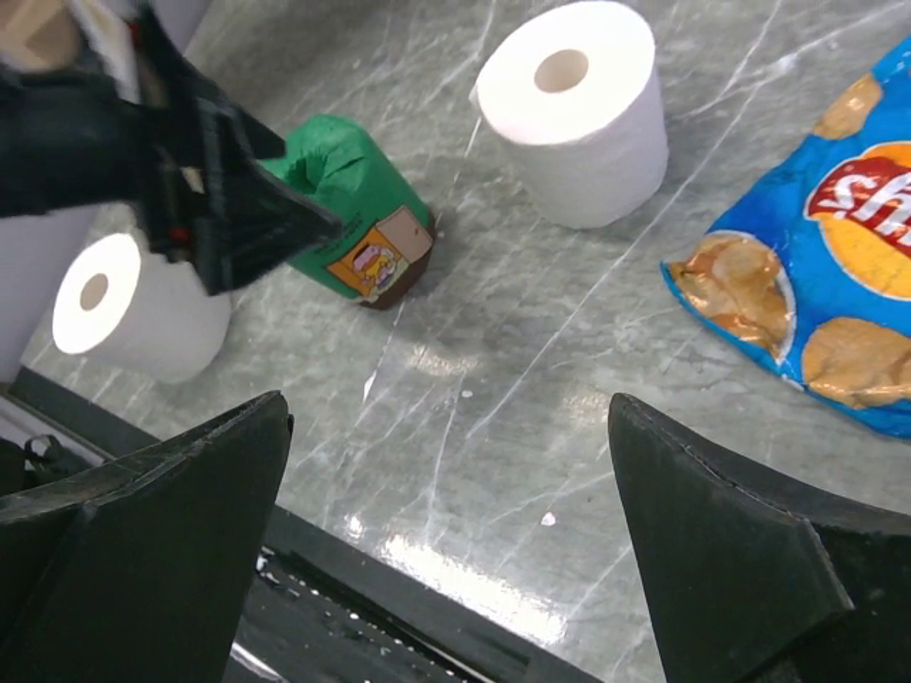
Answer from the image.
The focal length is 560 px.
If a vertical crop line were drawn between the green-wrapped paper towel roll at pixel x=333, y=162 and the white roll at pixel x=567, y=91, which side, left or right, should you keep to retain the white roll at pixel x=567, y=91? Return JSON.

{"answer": "right"}

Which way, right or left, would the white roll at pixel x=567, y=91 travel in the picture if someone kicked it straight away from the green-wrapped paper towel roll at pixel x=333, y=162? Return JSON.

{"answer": "right"}

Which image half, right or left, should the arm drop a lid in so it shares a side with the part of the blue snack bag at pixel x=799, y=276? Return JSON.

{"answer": "right"}

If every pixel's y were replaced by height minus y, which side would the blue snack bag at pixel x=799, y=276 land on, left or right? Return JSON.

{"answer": "right"}

